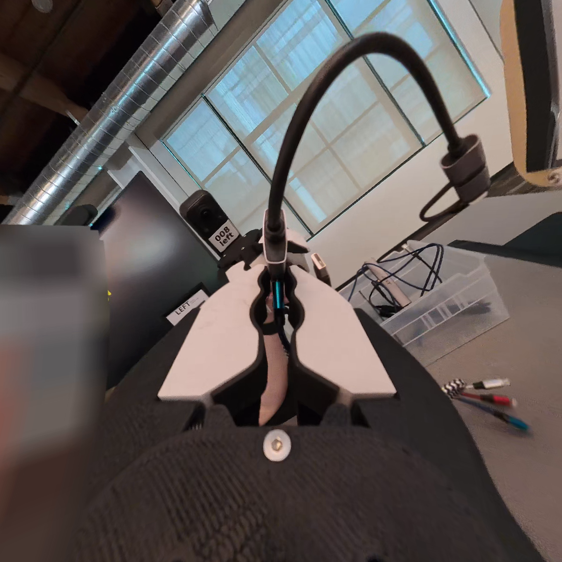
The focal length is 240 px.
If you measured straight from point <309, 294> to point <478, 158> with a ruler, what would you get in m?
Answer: 0.13
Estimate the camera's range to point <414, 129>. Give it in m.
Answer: 2.58
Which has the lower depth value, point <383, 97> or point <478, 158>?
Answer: point <478, 158>
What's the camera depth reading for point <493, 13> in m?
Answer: 2.14
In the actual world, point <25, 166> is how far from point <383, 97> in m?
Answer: 3.99
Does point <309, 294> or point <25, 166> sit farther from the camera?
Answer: point <25, 166>
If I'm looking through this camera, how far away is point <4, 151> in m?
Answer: 2.34
